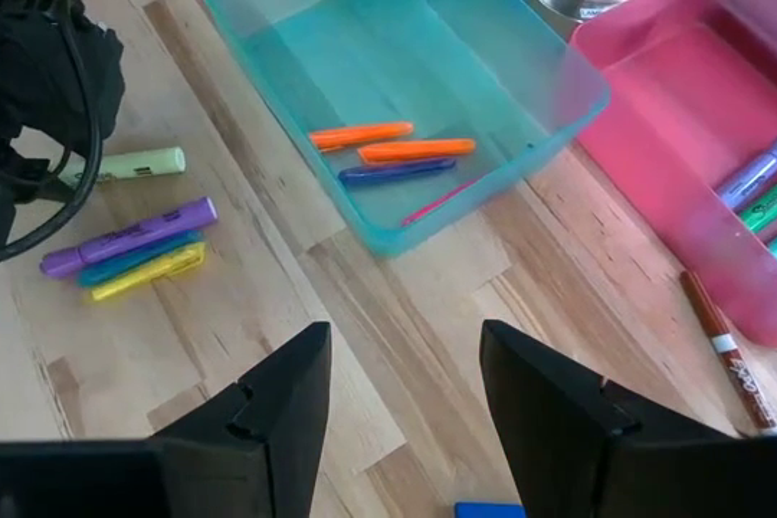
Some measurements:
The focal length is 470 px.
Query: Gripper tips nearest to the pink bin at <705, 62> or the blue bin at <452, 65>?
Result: the blue bin
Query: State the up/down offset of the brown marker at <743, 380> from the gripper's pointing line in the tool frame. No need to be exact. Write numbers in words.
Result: twelve centimetres down
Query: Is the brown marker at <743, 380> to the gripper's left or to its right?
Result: right
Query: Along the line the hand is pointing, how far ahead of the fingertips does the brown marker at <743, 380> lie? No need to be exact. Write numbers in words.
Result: fifteen centimetres
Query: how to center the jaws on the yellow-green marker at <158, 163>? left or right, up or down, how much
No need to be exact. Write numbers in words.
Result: sixteen centimetres to the left, zero centimetres up
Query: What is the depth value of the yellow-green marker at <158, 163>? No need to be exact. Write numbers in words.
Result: thirty-four centimetres
